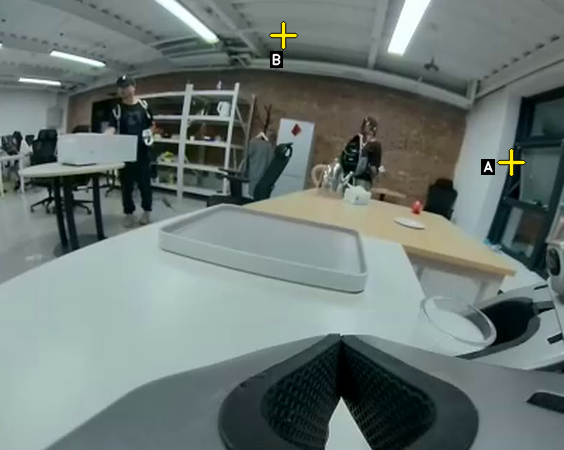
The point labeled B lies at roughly 2.74 meters from the camera.
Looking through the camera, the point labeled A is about 1.74 meters away.
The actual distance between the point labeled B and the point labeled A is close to 3.84 meters.
